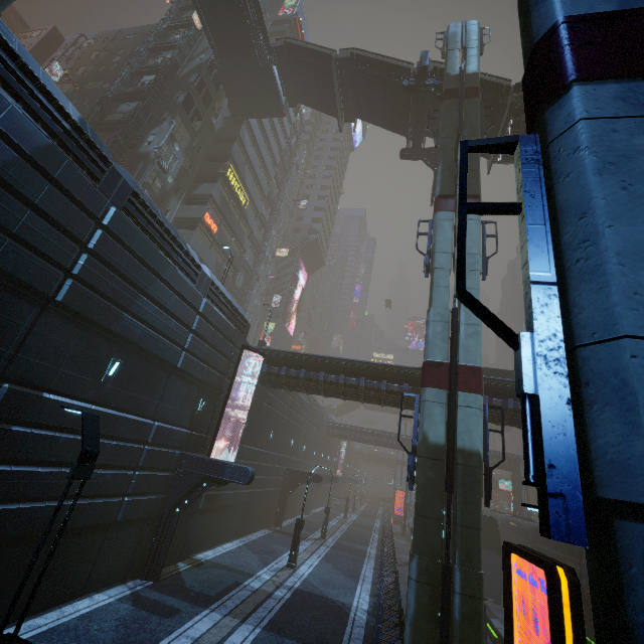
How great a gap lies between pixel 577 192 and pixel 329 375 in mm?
19121

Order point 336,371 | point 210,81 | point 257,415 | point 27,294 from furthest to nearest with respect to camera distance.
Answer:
point 210,81 > point 257,415 > point 336,371 > point 27,294

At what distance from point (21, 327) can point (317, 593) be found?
55.8ft

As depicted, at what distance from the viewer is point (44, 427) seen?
366 inches

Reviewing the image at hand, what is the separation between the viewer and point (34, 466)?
9023 millimetres

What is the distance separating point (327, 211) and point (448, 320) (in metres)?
59.2

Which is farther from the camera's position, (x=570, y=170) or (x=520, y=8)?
(x=520, y=8)

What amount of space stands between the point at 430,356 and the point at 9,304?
1329cm

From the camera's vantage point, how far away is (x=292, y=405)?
3114 cm

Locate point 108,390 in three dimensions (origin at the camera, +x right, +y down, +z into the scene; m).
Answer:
(-7.46, 2.40, 11.23)

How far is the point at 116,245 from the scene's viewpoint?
35.2 feet

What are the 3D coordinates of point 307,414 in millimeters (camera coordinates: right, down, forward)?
(-1667, 10517, 36781)

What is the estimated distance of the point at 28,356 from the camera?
8.72 m

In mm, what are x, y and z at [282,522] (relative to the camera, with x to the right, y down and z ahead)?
(-3611, 18236, 29250)

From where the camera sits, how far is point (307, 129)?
7094 centimetres

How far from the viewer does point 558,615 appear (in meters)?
4.92

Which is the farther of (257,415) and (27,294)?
(257,415)

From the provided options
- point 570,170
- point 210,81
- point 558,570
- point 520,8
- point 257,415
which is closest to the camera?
point 570,170

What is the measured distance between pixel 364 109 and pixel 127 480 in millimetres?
31924

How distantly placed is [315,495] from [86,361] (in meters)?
43.8

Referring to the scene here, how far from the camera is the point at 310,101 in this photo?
31.4 metres

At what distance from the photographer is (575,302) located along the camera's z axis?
2.24m

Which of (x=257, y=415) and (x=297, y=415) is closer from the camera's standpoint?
(x=257, y=415)
